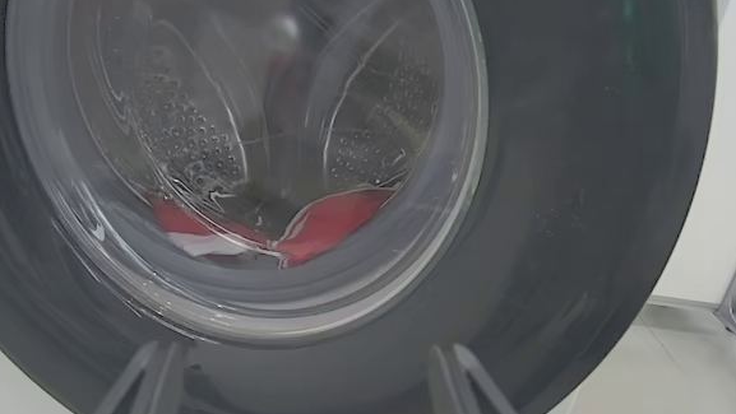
further back: point (618, 209) or point (734, 297):
point (734, 297)
point (248, 265) depth:
18.8in
point (318, 256) camera distance:
18.8in
further back: point (573, 347) or point (365, 299):
point (365, 299)
range to point (65, 297):
16.4in
